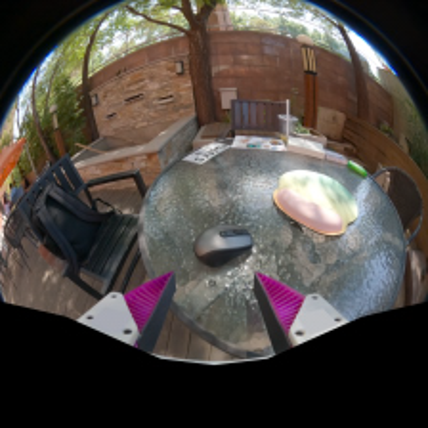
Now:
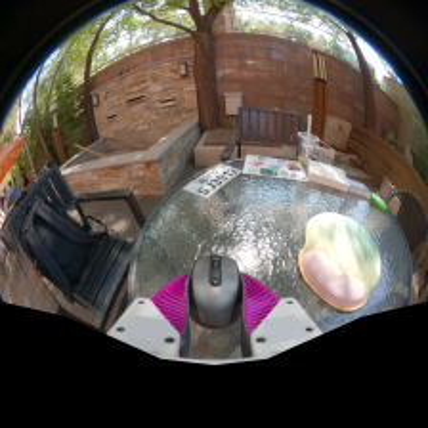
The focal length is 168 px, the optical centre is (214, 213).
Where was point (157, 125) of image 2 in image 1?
[156, 121]
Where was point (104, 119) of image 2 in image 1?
[103, 118]
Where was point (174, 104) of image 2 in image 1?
[172, 100]
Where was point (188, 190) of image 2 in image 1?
[185, 159]
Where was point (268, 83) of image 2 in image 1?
[261, 77]
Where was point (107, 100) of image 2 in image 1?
[106, 99]
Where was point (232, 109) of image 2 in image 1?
[227, 104]
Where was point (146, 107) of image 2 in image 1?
[144, 105]
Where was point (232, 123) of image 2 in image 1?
[228, 117]
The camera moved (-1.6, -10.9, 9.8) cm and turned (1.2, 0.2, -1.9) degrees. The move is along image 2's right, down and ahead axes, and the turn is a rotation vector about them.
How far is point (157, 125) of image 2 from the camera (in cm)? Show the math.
In image 1: (156, 121)
Lens distortion: too large to triangulate
Depth by eye ≈ 290.0 cm
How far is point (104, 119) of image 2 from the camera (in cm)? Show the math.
In image 1: (103, 118)
Lens distortion: too large to triangulate
Depth by eye ≈ 277.8 cm
